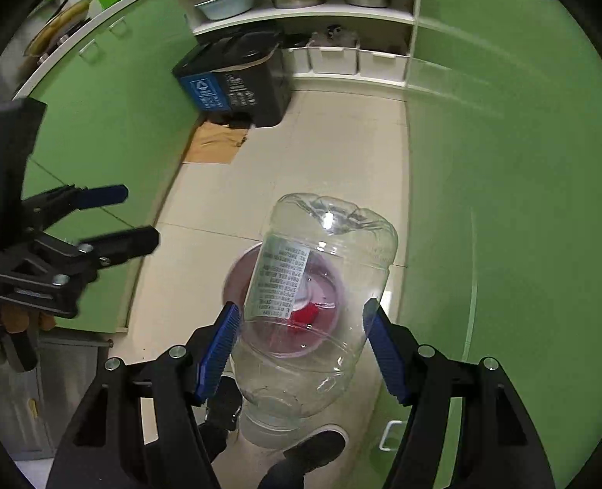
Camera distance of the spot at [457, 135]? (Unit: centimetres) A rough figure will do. The camera is 31 cm from the spot at [457, 135].
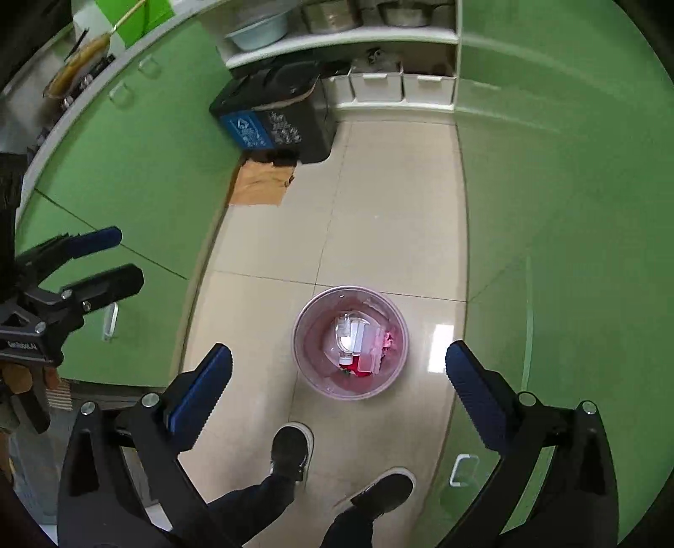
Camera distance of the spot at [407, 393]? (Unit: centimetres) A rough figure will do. The camera is 64 cm from the spot at [407, 393].
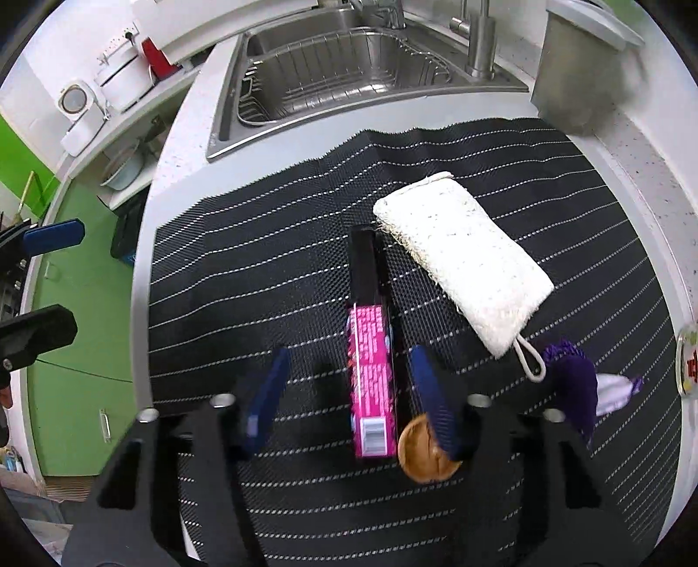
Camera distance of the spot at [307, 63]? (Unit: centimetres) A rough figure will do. The camera is 40 cm from the spot at [307, 63].
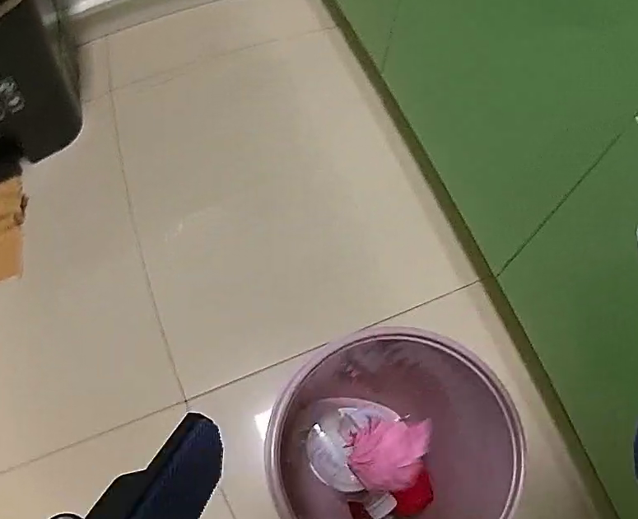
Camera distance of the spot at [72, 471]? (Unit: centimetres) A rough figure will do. The camera is 61 cm from the spot at [72, 471].
